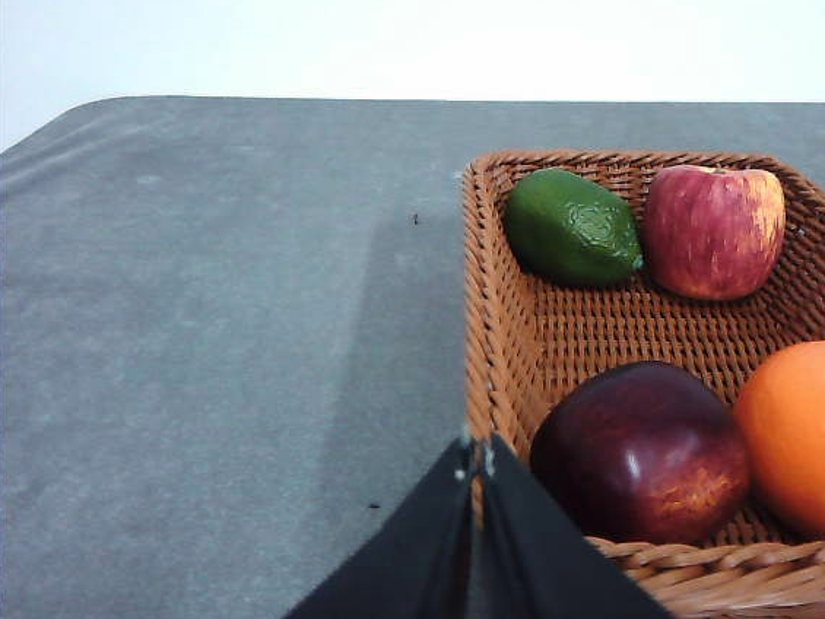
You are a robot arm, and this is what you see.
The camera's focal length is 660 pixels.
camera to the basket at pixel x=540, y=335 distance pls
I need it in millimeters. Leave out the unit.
334
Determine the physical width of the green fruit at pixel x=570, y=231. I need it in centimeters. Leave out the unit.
5.7
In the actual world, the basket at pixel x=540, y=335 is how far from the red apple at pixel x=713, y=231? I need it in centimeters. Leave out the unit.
9.8
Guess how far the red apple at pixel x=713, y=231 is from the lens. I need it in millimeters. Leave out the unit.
324
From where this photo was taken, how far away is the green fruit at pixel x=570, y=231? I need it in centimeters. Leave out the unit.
34.5
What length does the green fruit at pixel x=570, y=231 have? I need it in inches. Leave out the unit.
3.2
